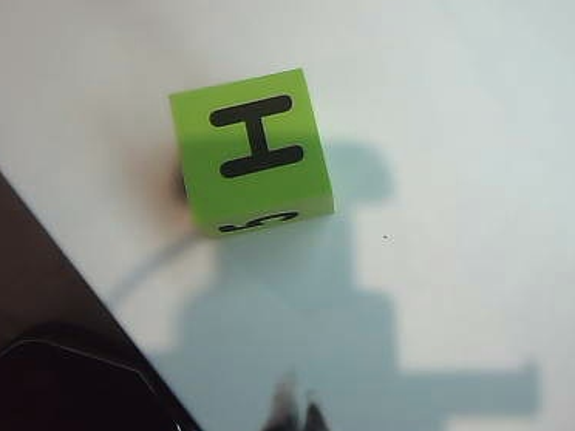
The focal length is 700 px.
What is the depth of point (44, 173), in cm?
30.0
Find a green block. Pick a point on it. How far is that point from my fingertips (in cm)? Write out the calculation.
Where the fingertips would meet: at (300, 419), depth ≈ 9.6 cm
Green block: at (249, 136), depth ≈ 25.8 cm
Forward = object depth − fingertip depth = 25.8 − 9.6 = 16.2 cm
Right of the fingertips ≈ -3.4 cm
Down from the fingertips ≈ -4.1 cm
Total distance = √(forward² + right² + down²) = √(16.2² + (-3.4)² + (-4.1)²) = 17.1 cm
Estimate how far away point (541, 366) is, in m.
0.290
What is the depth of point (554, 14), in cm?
32.9
